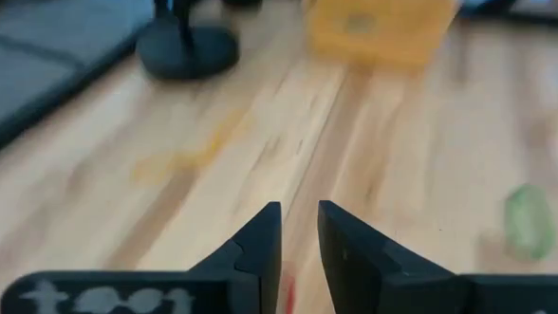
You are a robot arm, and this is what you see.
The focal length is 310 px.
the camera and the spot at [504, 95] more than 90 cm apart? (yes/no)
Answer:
no
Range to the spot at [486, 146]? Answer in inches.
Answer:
13.9 in
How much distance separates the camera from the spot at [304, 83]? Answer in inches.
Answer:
16.9 in
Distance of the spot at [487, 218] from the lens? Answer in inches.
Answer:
11.4 in
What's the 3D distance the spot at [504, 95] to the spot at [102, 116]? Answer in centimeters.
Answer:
52.8 cm
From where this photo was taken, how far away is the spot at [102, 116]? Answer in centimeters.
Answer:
38.2 cm
